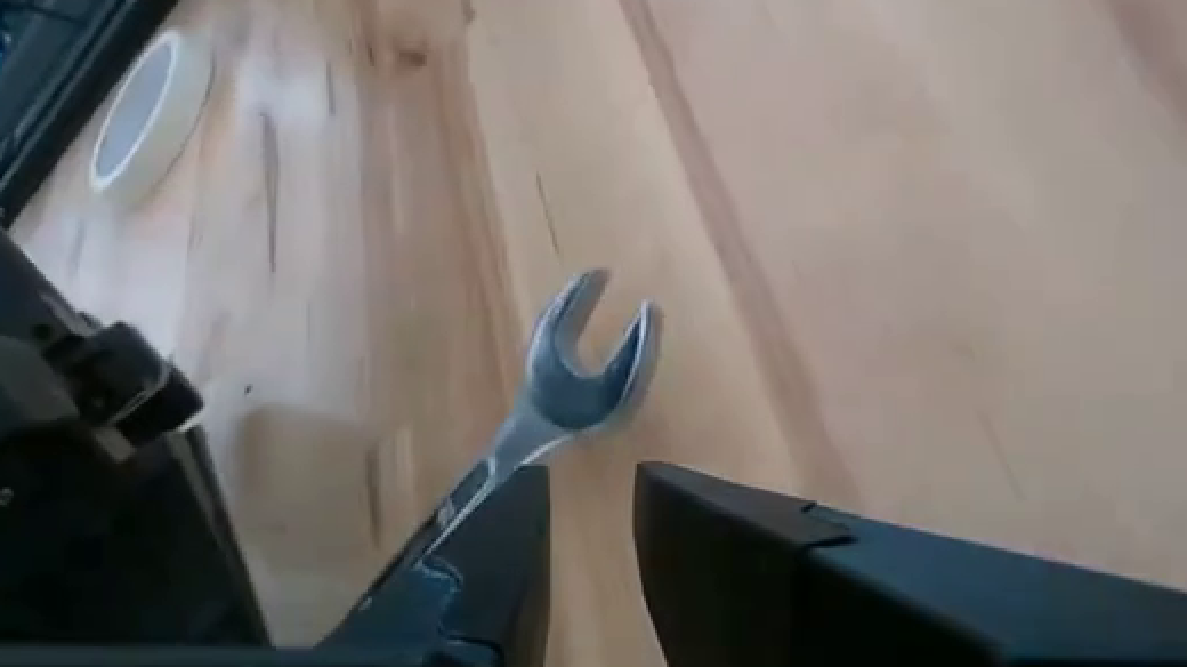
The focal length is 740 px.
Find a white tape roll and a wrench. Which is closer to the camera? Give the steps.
White tape roll: at (174, 55), depth ≈ 39.0 cm
Wrench: at (574, 400), depth ≈ 14.9 cm
Comparison: 14.9 < 39.0
Closer: wrench
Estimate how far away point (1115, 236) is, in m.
0.101
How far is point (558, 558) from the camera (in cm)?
14.6
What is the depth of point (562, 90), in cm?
19.1
